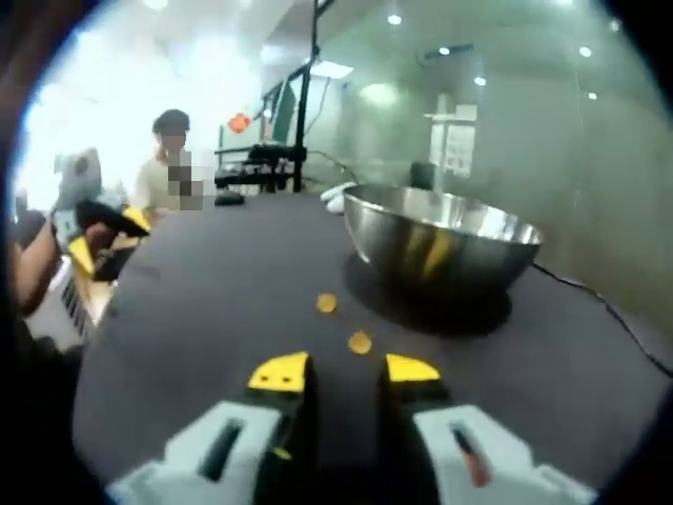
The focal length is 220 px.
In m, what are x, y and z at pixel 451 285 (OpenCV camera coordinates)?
(0.067, 0.019, 0.127)

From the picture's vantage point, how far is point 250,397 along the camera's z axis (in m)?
0.07

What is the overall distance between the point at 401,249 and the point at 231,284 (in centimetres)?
16.2

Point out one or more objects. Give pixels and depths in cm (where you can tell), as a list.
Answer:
- person [168,174]
- bowl [442,237]: 11.1 cm

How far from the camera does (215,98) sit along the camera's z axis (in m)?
2.48

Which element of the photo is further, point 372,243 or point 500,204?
point 500,204

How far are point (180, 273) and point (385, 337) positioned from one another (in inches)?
8.83

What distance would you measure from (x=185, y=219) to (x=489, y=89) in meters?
0.78

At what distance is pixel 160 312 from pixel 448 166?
0.68m

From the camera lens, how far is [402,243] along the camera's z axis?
12.9 centimetres

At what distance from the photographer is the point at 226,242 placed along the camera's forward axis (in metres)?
0.29

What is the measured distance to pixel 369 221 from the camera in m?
0.14

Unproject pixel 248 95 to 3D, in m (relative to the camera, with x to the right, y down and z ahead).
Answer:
(-1.578, -2.605, 2.673)

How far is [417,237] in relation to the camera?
0.12 metres

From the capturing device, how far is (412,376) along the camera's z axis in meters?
0.08

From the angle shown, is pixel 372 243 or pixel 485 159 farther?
pixel 485 159

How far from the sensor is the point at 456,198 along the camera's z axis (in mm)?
259
